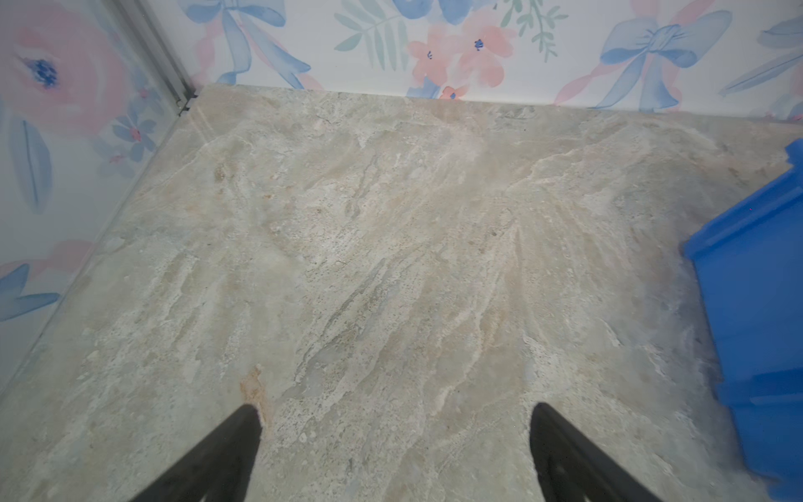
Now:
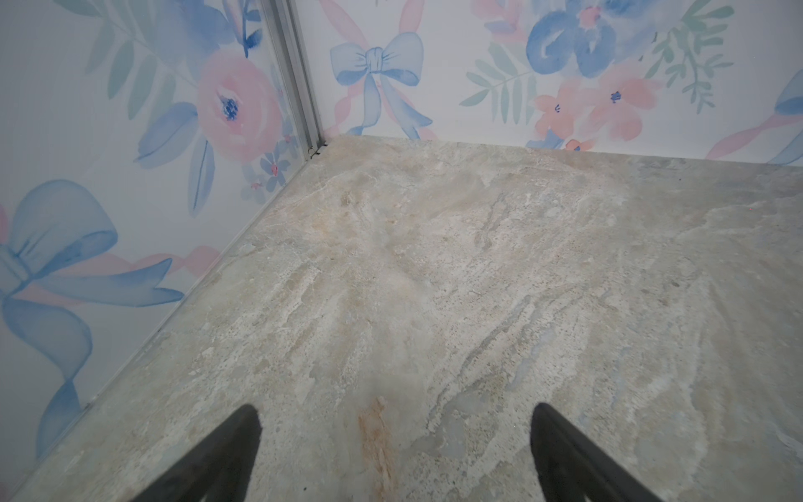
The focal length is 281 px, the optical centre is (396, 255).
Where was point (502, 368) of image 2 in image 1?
[355, 324]
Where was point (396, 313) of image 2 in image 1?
[271, 290]
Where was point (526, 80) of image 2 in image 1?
[396, 24]
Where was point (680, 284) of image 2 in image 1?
[497, 233]
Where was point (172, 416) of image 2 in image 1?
[69, 416]
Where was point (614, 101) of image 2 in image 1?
[477, 48]
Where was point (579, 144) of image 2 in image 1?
[453, 91]
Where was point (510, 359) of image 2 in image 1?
[362, 315]
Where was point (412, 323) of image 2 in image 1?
[285, 297]
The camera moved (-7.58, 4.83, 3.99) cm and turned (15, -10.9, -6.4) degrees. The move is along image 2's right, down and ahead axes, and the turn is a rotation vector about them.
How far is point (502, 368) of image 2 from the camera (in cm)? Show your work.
Match in image 1: (355, 324)
Lens distortion: small
Corrected for the turn = (355, 324) rotated by (-15, 10.9, 6.4) degrees = (395, 405)
Shift in x = 395 - 502 = -107 px
Pixels from centre = 395 - 396 = -1 px
Depth = (focal length · move right - pixels from centre · move ahead) / shift = (281 · (-7.58) - (-1) · 3.99) / (-107) = (-2129.98 - (-3.99)) / (-107) = -2125.99 / (-107) = 19.9 cm
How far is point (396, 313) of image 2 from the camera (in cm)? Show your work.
Match in image 1: (271, 290)
Lens distortion: small
Corrected for the turn = (271, 290) rotated by (-15, 10.9, 6.4) degrees = (318, 352)
Shift in x = 318 - 396 = -78 px
Pixels from centre = 318 - 396 = -78 px
Depth = (focal length · move right - pixels from centre · move ahead) / shift = (281 · (-7.58) - (-78) · 3.99) / (-78) = (-2129.98 - (-311.22)) / (-78) = -1818.76 / (-78) = 23.3 cm
